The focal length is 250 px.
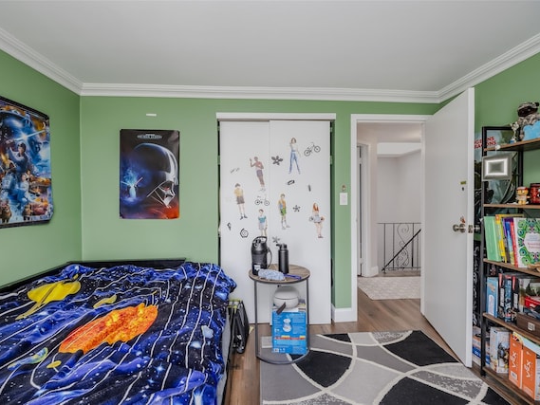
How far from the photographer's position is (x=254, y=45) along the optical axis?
189cm

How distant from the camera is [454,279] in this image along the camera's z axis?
2.21 metres

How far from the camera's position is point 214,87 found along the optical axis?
8.47ft

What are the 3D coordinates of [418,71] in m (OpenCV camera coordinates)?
(1.34, -1.19, 2.33)

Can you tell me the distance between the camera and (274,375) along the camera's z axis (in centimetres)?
193

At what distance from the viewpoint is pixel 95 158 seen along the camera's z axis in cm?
256

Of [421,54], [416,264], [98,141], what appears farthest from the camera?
[416,264]

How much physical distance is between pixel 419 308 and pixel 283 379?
2093 millimetres

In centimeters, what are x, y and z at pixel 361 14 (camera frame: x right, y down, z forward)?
(56, -117, 159)

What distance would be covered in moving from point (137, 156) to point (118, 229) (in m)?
0.76

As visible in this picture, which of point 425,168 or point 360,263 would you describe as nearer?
point 425,168

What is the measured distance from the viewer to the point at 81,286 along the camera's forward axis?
1.93 meters

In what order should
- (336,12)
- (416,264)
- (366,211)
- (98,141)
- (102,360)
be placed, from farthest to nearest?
(416,264) → (366,211) → (98,141) → (336,12) → (102,360)

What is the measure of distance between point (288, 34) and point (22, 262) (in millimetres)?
2569

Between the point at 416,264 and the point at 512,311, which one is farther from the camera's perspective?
the point at 416,264

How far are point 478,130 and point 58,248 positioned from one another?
3922 millimetres

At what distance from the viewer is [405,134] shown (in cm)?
450

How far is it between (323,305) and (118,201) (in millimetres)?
2424

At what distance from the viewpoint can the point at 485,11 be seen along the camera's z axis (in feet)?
5.19

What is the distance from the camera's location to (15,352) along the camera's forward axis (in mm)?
1150

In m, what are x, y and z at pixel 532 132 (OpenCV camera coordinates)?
(1.74, -0.46, 1.70)

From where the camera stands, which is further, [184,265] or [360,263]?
[360,263]

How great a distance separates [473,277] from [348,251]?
1.07 m
